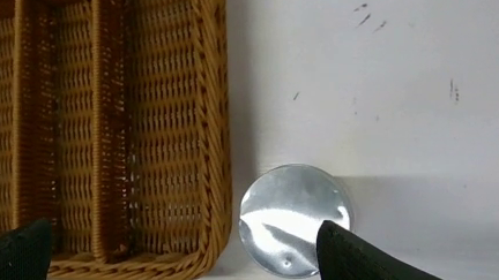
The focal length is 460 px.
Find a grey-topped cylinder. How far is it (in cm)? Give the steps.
Position in the image: (291, 199)
Edges: (258, 263), (326, 174)
Span in pixels = √((326 − 258)² + (263 − 174)²) = 112 px
True span ≈ 5.6 cm
Depth = focal length × true span / span in pixels = 460 × 5.6 / 112 = 23.0 cm
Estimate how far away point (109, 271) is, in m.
0.364
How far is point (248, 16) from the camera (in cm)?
39.5
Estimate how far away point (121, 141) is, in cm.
40.9
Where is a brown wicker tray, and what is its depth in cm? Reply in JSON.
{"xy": [79, 110], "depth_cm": 44.2}
